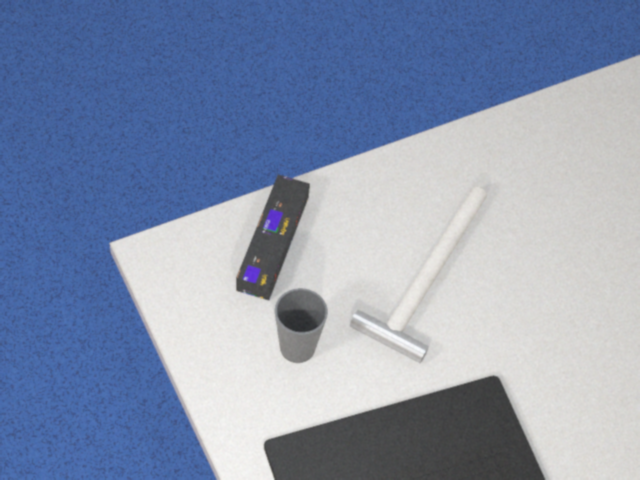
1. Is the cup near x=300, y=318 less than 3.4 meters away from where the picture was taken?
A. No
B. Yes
B. Yes
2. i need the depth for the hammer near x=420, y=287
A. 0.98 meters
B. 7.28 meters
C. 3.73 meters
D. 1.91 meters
D. 1.91 meters
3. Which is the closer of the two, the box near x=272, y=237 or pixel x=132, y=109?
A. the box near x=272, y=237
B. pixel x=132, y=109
A. the box near x=272, y=237
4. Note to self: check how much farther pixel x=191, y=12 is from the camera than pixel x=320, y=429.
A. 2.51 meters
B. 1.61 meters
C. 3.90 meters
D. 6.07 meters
B. 1.61 meters
